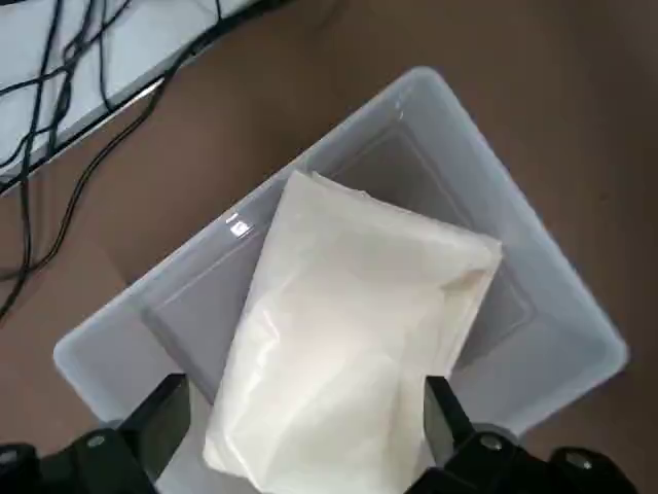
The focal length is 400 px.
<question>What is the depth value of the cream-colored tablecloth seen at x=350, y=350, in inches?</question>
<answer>11.3 in</answer>
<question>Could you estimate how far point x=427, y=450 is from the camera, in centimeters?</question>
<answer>29.9 cm</answer>
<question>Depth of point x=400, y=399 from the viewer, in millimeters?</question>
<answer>289 mm</answer>
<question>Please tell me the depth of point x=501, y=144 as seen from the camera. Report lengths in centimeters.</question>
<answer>35.5 cm</answer>
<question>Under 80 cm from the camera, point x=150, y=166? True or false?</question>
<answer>True</answer>
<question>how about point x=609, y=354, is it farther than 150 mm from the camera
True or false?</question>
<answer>True</answer>
